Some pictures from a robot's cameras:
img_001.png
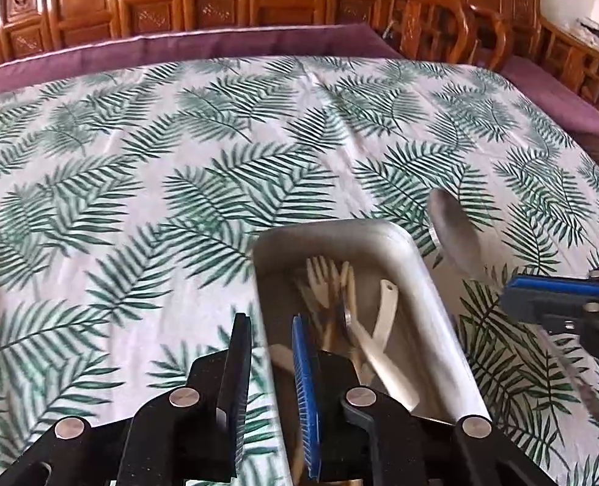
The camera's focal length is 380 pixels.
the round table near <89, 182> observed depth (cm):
37
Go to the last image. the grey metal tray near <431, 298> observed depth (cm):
25
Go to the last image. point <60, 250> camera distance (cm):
30
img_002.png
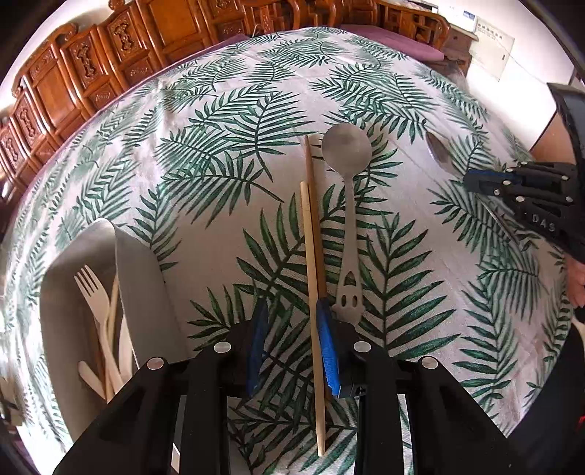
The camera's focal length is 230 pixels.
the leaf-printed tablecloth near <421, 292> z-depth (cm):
13
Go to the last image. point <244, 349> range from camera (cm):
8
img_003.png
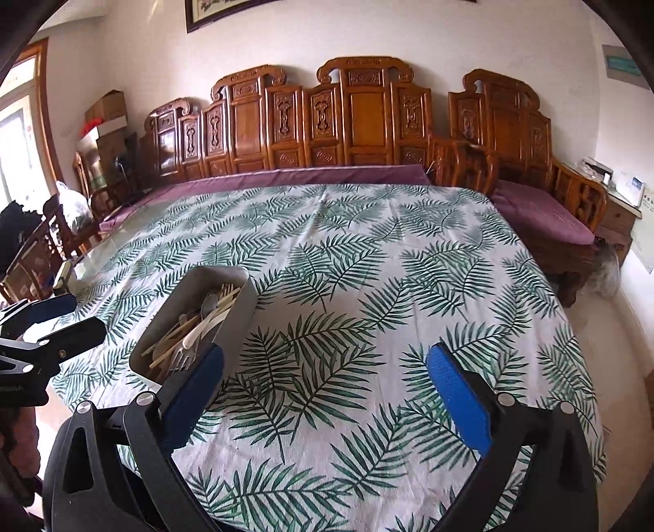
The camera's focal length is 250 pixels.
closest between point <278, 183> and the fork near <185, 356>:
fork near <185, 356>
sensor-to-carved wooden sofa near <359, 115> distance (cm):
115
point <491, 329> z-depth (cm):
30
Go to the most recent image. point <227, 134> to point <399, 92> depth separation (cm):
28
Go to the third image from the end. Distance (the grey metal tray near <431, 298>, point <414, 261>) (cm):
3
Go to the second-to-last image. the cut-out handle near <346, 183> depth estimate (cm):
17
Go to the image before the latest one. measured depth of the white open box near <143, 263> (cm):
13
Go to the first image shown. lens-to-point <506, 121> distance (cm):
57
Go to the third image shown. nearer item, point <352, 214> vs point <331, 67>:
point <352, 214>
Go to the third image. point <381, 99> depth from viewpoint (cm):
108
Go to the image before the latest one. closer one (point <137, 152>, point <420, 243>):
point <420, 243>
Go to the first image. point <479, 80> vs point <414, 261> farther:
point <479, 80>
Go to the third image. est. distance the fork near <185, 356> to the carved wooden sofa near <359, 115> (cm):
136
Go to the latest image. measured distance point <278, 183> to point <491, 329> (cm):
109
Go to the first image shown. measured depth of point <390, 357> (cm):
27
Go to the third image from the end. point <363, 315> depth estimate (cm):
29
